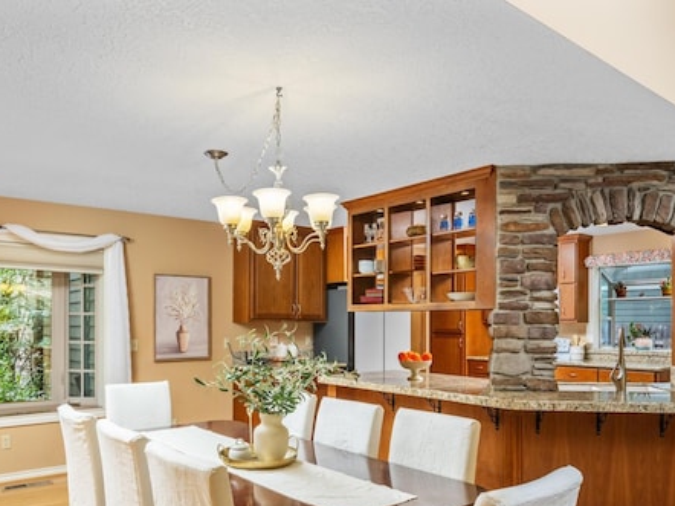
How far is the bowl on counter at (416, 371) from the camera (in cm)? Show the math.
Endpoints: (401, 365), (430, 365)
True size ≈ 21.3 cm
Size in pixels = 430 - 401 = 29 px
Focal length ≈ 590 px
Distance = focal length * true size / size in pixels = 590 * 21.3 / 29 = 433.3 cm
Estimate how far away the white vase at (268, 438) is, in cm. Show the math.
Endpoints: (271, 413), (271, 463)
True size ≈ 21.2 cm
Size in pixels = 463 - 413 = 50 px
Distance = focal length * true size / size in pixels = 590 * 21.2 / 50 = 250.2 cm
